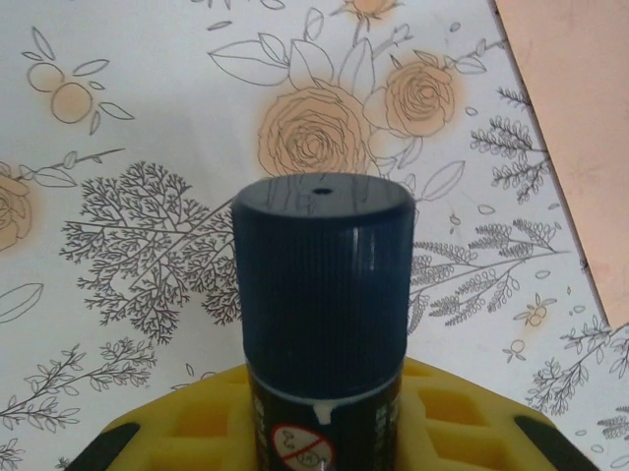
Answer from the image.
Q: checking depth order, the spot at (56, 26) or the capped glue stick at (324, 296) nearer the camera?
A: The capped glue stick at (324, 296).
Q: is the spot at (228, 188) closer than 30 centimeters to the camera
(yes/no)
A: Yes.
Q: Depth of the spot at (211, 360) from the viewer? (Unit: centimetres)
A: 13.5 centimeters.
